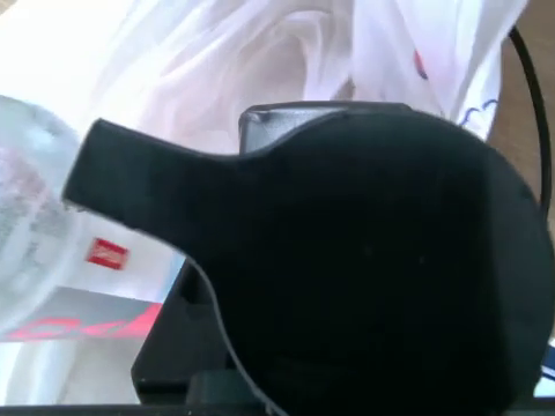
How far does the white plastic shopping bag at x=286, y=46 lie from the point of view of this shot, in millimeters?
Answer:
232 mm.
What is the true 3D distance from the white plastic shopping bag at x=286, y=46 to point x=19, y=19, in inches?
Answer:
8.9 in.
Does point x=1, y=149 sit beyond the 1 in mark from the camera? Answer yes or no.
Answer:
Yes.
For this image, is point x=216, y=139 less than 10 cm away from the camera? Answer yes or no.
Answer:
No.
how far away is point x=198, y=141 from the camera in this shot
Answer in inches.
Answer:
9.2 in.
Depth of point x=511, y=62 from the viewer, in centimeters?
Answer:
24.6 cm.
